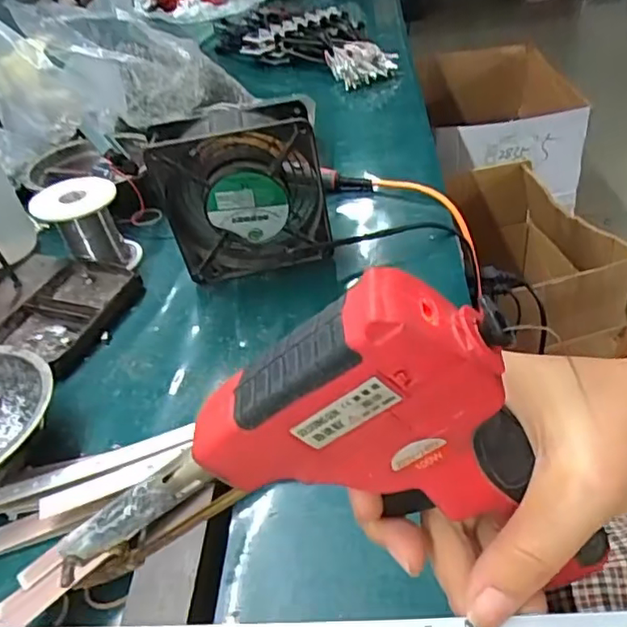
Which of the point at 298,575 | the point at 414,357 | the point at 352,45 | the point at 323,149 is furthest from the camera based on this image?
the point at 352,45

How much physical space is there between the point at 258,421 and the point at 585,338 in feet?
2.90

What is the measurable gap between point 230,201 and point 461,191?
73.1 centimetres

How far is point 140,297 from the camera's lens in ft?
1.70

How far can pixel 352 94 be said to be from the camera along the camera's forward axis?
0.83 metres

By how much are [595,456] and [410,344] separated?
0.07 meters

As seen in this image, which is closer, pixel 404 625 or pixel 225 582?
pixel 404 625

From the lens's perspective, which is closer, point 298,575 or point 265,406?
point 265,406

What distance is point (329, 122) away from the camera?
77.3 cm

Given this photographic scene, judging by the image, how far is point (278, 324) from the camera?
0.46 metres

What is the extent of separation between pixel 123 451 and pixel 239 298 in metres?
0.17

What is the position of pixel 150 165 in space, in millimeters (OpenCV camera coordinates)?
(-111, -102, 453)

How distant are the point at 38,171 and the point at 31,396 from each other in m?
0.30

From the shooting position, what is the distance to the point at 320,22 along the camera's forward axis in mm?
972

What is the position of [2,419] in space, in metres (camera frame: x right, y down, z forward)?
(-0.202, 0.072, 0.424)

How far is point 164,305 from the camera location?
500 millimetres

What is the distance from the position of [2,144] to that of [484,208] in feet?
2.58

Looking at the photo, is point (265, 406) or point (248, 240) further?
point (248, 240)

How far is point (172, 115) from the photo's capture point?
720 mm

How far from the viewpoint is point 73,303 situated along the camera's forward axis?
0.51m

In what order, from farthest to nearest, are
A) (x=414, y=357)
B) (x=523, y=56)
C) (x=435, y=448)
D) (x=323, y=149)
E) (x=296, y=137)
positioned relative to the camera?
(x=523, y=56), (x=323, y=149), (x=296, y=137), (x=435, y=448), (x=414, y=357)

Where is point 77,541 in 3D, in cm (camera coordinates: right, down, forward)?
(-8.4, 8.3, 22.4)

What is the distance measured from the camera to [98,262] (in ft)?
1.79
